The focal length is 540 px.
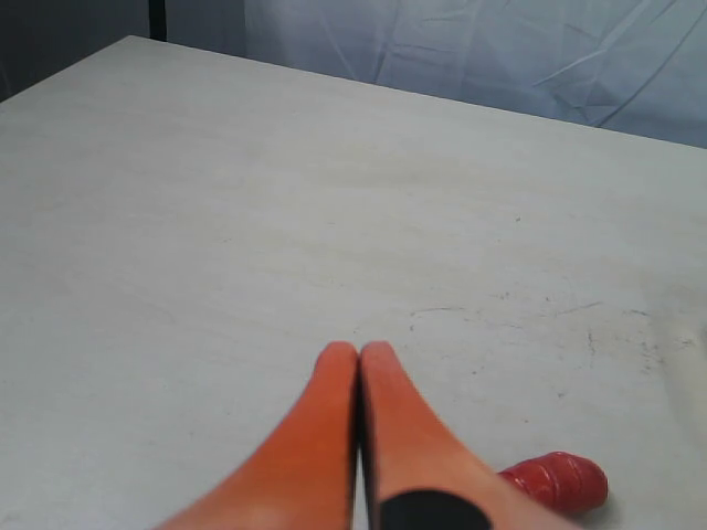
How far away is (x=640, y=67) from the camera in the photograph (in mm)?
670

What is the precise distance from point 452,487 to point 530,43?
0.702 meters

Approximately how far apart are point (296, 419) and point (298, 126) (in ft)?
1.658

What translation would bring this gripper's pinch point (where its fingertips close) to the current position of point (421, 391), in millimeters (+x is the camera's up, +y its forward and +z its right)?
(-55, 195, 38)

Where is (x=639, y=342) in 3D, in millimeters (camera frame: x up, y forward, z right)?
(-68, 367, 191)

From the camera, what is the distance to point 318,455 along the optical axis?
0.244 feet

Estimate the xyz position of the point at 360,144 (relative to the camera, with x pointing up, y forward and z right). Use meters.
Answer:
(0.098, 0.551, 0.009)

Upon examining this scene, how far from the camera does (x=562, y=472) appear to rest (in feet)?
0.834

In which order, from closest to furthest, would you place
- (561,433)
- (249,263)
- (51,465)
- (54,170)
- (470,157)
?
1. (51,465)
2. (561,433)
3. (249,263)
4. (54,170)
5. (470,157)

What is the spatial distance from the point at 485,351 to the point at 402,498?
0.293 m

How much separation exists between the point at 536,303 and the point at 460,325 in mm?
66

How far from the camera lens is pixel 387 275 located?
39.2cm

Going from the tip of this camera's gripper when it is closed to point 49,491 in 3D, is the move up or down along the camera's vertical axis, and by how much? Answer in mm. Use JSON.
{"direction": "down", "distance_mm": 82}

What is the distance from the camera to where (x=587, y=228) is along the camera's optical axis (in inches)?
18.65

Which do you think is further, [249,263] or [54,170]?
[54,170]

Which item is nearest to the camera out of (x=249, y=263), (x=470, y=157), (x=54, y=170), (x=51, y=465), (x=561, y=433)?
(x=51, y=465)

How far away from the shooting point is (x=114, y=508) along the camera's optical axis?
24.6 cm

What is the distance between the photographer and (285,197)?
18.00 inches

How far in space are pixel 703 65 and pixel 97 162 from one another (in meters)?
0.675

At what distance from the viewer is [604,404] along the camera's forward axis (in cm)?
32.3

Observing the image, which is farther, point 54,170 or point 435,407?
point 54,170

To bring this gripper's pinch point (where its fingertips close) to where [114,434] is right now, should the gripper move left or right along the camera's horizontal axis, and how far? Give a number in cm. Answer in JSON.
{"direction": "left", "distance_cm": 12.0}

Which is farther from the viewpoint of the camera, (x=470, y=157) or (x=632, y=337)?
(x=470, y=157)

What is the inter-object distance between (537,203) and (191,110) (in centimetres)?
35.6

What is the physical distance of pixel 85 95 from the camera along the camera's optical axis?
56.4 centimetres

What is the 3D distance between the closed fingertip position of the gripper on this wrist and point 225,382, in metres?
0.204

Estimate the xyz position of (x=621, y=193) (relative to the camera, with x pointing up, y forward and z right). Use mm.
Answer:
(46, 531, 260)
